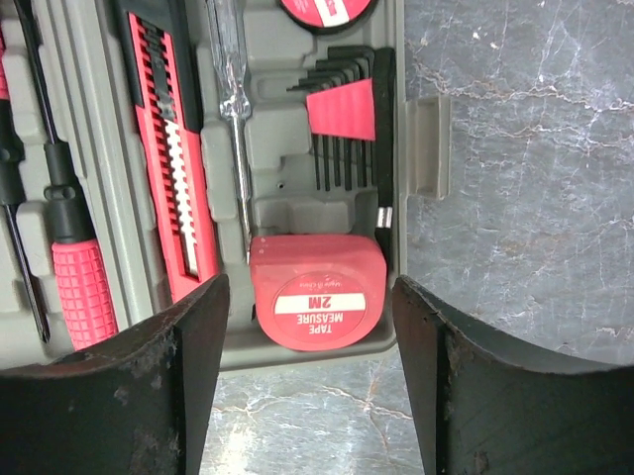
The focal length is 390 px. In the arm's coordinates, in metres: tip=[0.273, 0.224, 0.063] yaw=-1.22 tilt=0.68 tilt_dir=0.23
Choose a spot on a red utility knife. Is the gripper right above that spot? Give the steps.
Red utility knife: pixel (155, 40)
Spot straight below the gripper: (306, 273)
Offset right in the image: about -0.059 m
Offset up in the image: about 0.095 m
Image right, in the arm's axes = (cos(yaw), sin(yaw)) = (cos(-1.22), sin(-1.22)) = (0.344, -0.939)
Image up, in the arm's axes = (-sin(yaw), cos(yaw)) = (0.939, 0.344)
Move = offset right * image right + offset up * image up = -0.059 * (0.344, -0.939) + 0.095 * (0.939, 0.344) = (0.069, 0.088) m
New position = tip + move = (0.273, 0.224) + (0.069, 0.088) = (0.342, 0.312) m
Length of the move = sqrt(0.069^2 + 0.088^2) = 0.112 m
Lined up (within 0.02 m)? 0.112 >= 0.02, so no
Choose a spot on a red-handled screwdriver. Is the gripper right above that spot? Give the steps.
Red-handled screwdriver: pixel (80, 272)
Spot straight below the gripper: (306, 273)
Offset right in the image: about -0.099 m
Offset up in the image: about -0.001 m
Image right, in the arm's axes = (cos(yaw), sin(yaw)) = (cos(-1.22), sin(-1.22)) = (0.344, -0.939)
Image up, in the arm's axes = (-sin(yaw), cos(yaw)) = (0.939, 0.344)
Move = offset right * image right + offset up * image up = -0.099 * (0.344, -0.939) + (-0.001) * (0.939, 0.344) = (-0.035, 0.093) m
New position = tip + move = (0.273, 0.224) + (-0.035, 0.093) = (0.238, 0.317) m
Length of the move = sqrt((-0.035)^2 + 0.093^2) = 0.099 m
Lined up (within 0.02 m)? 0.099 >= 0.02, so no
